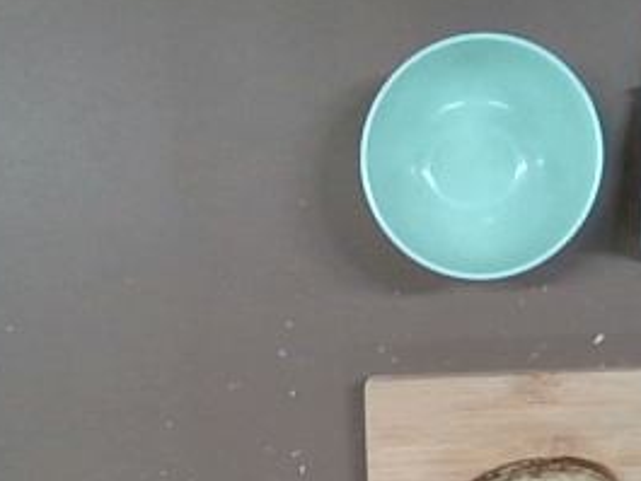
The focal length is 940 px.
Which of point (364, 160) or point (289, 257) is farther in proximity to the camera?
point (289, 257)

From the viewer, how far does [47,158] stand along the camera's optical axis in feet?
1.767

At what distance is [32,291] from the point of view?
1.771 ft

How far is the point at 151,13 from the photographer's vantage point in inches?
20.99

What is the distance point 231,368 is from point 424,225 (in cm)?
13.7

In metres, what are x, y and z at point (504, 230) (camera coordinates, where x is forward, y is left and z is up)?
(0.493, -0.097, 0.004)

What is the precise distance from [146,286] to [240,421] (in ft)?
0.306

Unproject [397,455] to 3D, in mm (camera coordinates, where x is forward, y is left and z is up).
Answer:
(511, -43, -120)

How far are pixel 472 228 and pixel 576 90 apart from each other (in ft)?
0.287

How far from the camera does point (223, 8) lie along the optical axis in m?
0.530

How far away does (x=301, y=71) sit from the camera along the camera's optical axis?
52.7 centimetres

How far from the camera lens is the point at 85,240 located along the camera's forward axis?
53.7 centimetres

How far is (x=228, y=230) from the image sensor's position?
53.1 cm

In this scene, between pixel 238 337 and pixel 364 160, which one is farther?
pixel 238 337

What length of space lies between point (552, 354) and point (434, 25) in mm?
190

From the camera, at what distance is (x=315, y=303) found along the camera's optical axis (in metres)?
0.527

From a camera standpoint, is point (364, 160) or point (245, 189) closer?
point (364, 160)

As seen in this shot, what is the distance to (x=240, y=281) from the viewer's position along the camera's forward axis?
53.1 centimetres

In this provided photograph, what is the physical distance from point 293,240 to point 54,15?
0.585 ft

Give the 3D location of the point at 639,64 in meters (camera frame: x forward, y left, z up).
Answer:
(0.512, -0.171, 0.093)

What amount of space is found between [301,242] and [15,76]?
18.2cm
